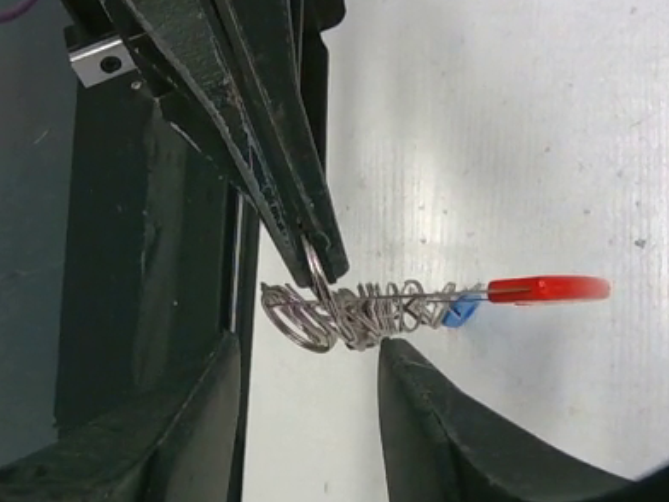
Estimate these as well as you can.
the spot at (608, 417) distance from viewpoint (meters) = 0.35
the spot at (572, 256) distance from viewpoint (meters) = 0.36
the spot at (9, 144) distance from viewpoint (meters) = 0.52
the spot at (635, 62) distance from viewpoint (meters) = 0.36
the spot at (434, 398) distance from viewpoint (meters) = 0.11
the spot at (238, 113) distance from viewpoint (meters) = 0.14
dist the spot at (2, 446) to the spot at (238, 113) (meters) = 0.46
